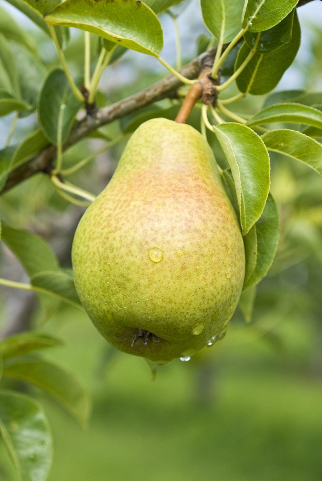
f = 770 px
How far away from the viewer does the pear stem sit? roughly 33.3cm
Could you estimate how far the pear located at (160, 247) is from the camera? roughly 28.9cm
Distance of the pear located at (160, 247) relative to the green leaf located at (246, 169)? roughly 4.7cm
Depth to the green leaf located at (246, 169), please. roughly 30.2cm
